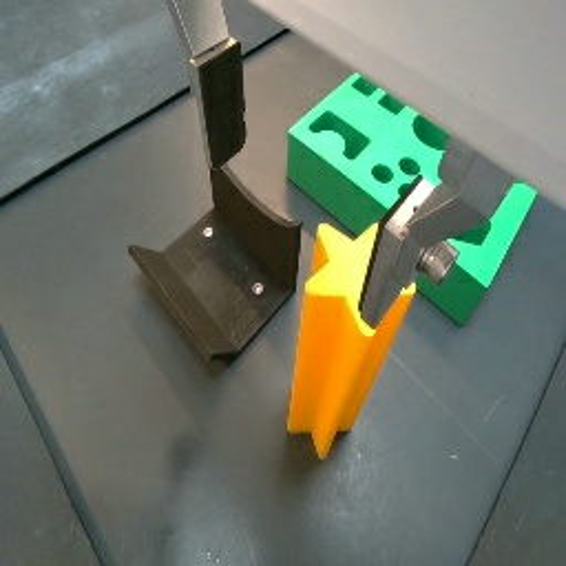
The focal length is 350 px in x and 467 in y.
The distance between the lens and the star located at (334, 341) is 7 in.
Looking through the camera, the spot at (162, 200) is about 16 in away.
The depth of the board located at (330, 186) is 15 in.
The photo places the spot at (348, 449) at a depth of 11 in.
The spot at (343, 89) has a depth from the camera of 16 in.
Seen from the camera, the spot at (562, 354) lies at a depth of 12 in.
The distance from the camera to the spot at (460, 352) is 13 in.
